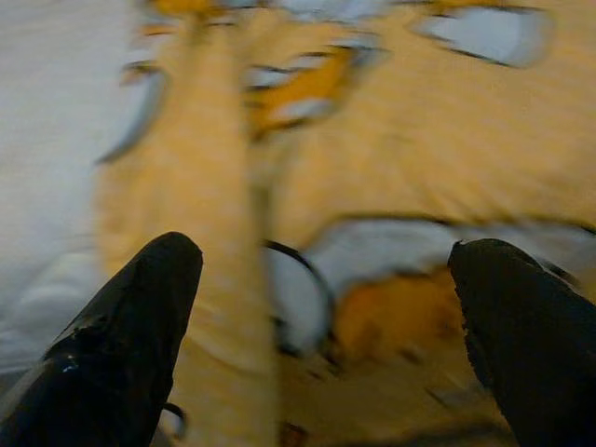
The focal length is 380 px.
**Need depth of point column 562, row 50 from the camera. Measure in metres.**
Point column 562, row 50 sits about 0.362m away.

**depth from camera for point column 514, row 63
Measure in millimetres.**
Depth: 358mm.

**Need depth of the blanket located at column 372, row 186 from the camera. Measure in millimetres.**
298mm, roughly.

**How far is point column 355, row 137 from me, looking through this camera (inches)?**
About 12.3in from the camera.

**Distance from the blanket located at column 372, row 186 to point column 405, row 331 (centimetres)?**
The distance is about 12.6cm.

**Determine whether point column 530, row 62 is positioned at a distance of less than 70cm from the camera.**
yes

